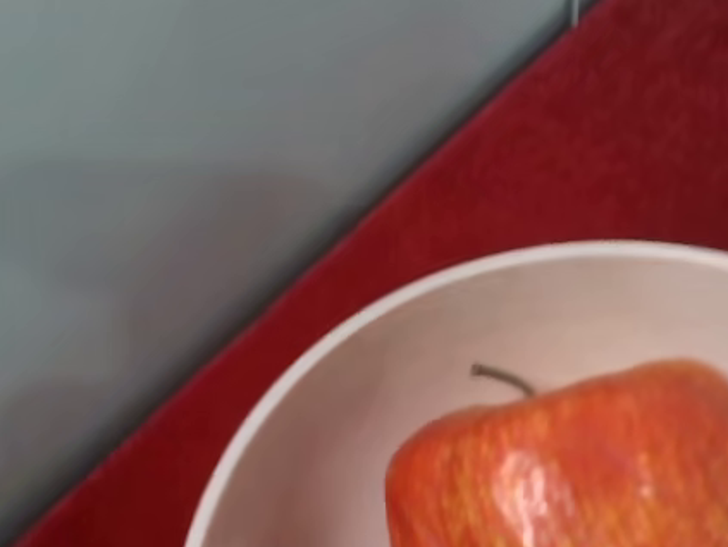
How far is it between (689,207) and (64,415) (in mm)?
181

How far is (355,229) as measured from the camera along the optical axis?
30.6cm

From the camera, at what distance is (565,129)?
12.64 inches

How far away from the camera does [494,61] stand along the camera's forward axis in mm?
332

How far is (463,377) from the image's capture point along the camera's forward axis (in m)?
0.236

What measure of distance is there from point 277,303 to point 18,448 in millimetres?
81

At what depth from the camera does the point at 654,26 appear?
0.339 metres

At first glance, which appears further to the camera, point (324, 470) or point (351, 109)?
point (351, 109)

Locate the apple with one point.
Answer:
[613, 542]

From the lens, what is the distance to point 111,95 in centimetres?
22.4

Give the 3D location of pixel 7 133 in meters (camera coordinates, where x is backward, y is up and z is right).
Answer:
(-0.210, 0.028, -0.072)

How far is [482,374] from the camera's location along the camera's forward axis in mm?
237

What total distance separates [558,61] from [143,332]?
0.157 meters

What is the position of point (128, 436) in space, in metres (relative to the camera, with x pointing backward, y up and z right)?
(-0.287, -0.045, -0.065)

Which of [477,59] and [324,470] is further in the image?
[477,59]

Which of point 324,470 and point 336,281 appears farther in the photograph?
point 336,281

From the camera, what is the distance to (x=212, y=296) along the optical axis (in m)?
0.287

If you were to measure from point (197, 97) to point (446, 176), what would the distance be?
9.6 centimetres
